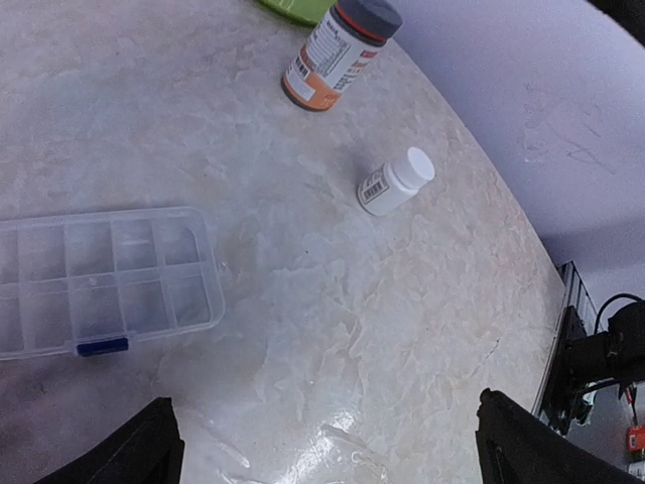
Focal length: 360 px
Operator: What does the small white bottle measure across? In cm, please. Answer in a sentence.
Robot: Measured across, the small white bottle comes to 3.1 centimetres.
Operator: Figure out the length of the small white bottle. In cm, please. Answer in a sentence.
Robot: The maximum extent of the small white bottle is roughly 6.4 centimetres.
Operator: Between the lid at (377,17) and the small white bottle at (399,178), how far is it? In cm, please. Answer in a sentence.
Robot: distance from the small white bottle at (399,178) to the lid at (377,17) is roughly 12.0 centimetres
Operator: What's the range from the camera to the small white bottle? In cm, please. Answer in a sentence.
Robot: Relative to the camera, the small white bottle sits at a depth of 25.3 centimetres.
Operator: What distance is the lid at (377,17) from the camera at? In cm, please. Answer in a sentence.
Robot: The distance from the camera to the lid at (377,17) is 21.6 centimetres.
